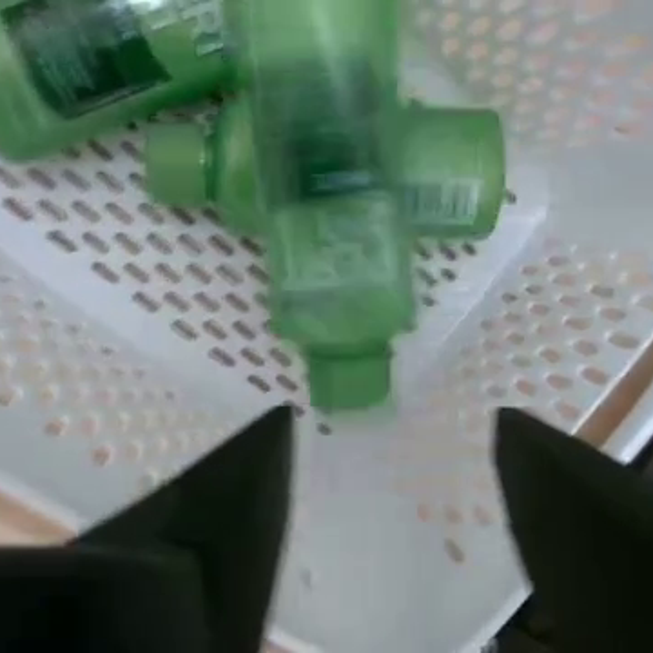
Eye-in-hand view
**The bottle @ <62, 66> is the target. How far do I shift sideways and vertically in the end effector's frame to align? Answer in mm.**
left 74 mm and up 66 mm

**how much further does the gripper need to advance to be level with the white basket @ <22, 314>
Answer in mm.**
43 mm

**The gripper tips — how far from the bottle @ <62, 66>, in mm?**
111 mm

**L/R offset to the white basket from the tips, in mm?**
left 90 mm

